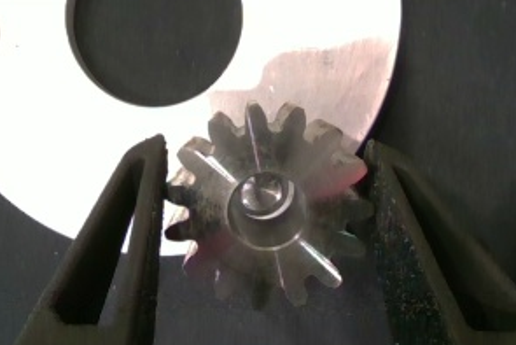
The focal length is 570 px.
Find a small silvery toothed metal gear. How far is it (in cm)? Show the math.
Location: (261, 184)
Endpoints: (269, 121), (269, 293)
Apparent size = 293 - 121 = 172 px
Physical size ~ 3.5 cm
Depth = focal length * physical size / apparent size = 570 * 3.5 / 172 = 11.6 cm
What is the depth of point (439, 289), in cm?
8.3
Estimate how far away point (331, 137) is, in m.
0.12
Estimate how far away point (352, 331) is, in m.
0.18
